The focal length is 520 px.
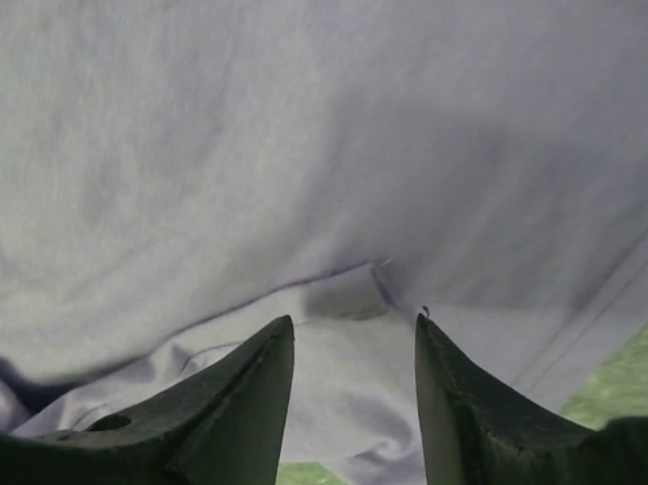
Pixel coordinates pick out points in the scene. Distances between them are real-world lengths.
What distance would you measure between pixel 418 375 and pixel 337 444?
0.075m

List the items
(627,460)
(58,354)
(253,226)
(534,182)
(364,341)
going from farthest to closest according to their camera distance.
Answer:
(58,354)
(364,341)
(253,226)
(534,182)
(627,460)

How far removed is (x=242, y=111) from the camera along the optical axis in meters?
0.130

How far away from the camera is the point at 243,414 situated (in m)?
0.095

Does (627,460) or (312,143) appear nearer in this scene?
(627,460)

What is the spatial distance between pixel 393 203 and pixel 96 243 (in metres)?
0.092

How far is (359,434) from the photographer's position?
19.6 cm

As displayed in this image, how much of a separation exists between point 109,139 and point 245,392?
0.267 feet

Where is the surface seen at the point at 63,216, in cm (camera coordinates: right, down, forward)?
(-7.6, -0.8, 15.9)

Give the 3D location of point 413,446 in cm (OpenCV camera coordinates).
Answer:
(3.4, 7.8, 19.3)

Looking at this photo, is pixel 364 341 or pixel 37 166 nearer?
pixel 37 166

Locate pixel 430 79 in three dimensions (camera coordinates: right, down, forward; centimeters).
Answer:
(2.5, -3.7, 11.9)

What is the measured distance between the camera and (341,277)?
0.159m

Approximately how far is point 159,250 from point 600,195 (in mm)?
127

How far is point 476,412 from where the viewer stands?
0.256 ft

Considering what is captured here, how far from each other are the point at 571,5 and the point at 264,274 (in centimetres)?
10.8

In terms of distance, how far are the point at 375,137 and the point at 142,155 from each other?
62 mm

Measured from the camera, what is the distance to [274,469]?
0.122 meters

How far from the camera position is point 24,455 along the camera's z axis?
0.140ft

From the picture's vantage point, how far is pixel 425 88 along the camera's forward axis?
120 mm

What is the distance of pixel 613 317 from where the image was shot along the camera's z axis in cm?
15.4

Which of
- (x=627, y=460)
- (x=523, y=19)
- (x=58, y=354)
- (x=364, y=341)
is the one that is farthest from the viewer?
(x=58, y=354)

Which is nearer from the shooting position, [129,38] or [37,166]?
[129,38]
